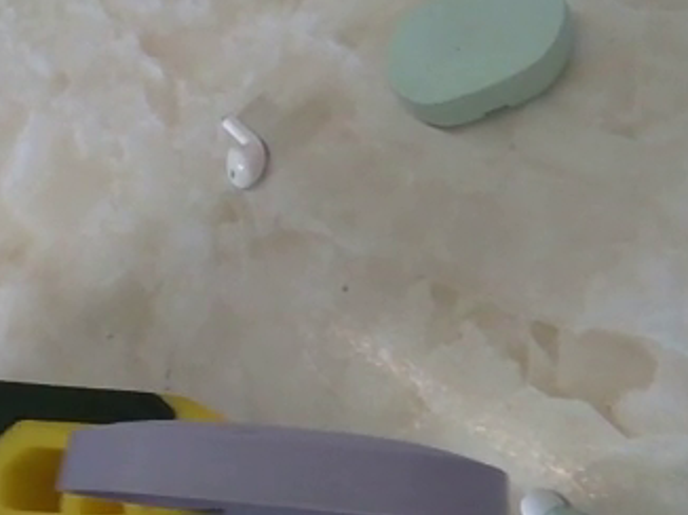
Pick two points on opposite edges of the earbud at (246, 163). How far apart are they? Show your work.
Real size ≈ 2.5 cm
Edges: (243, 126), (249, 187)
Apparent size = √((249 - 243)² + (187 - 126)²) = 61 px
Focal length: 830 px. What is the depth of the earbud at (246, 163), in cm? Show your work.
Depth = focal length · real size / apparent size = 830 · 2.5 / 61 = 34.0 cm
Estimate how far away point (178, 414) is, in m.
0.139
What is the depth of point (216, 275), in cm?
32.6
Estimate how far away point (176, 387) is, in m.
0.326
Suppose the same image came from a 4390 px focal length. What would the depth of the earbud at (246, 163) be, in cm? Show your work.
Depth = focal length · real size / apparent size = 4390 · 2.5 / 61 = 179.9 cm
